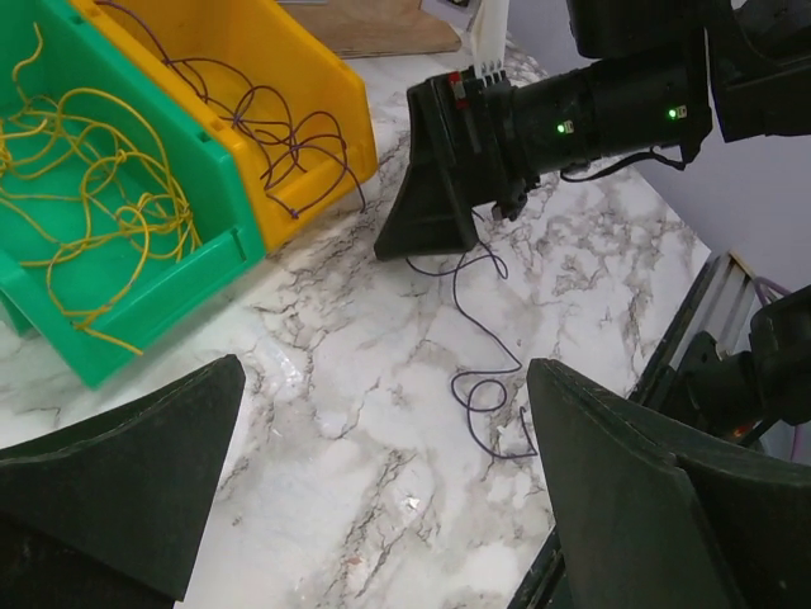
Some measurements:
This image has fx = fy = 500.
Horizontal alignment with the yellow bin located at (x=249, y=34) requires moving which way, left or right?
left
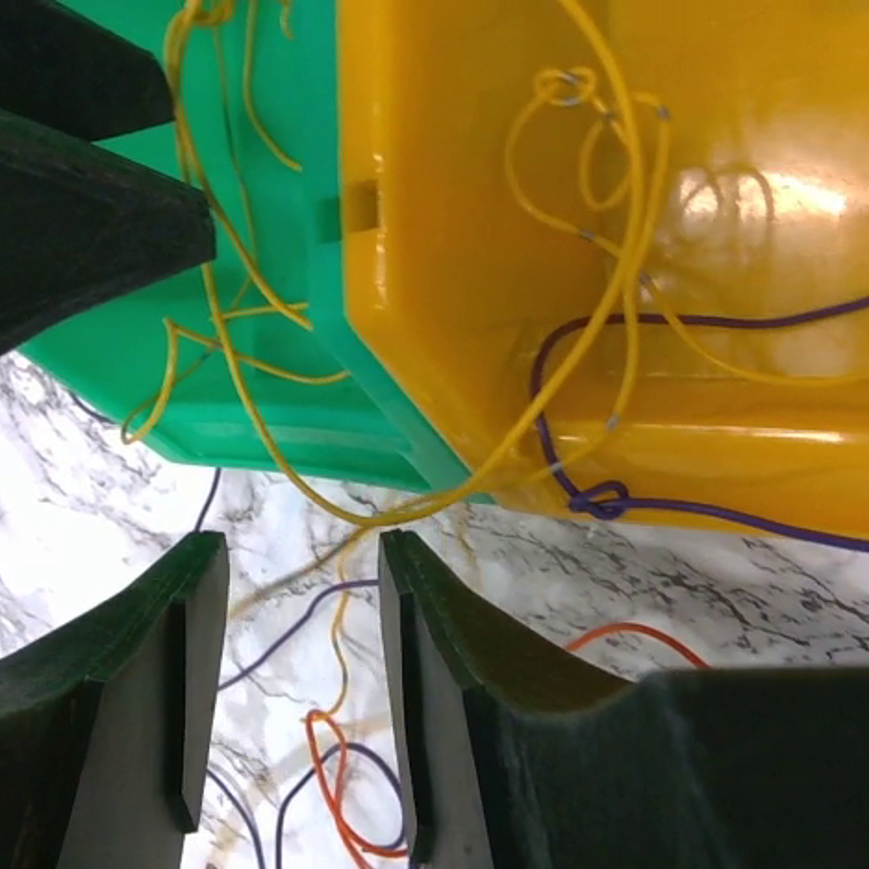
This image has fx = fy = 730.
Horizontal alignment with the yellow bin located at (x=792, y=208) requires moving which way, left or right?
right
